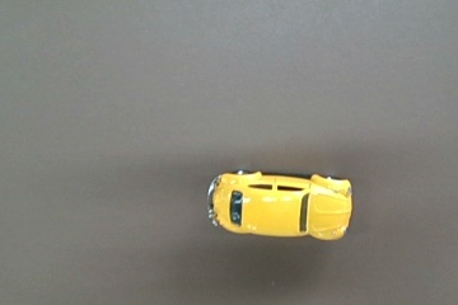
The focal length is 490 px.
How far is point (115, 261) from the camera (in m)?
0.402
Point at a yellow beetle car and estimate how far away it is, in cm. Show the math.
Pixel: (249, 202)
Opposite edges: (207, 200), (352, 209)
Span in the image = √((352 − 207)² + (209 − 200)²) = 145 px
Real span ≈ 11.0 cm
Depth = focal length × real span / span in the image = 490 × 11.0 / 145 = 37.2 cm
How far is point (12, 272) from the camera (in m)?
0.407
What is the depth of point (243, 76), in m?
0.369
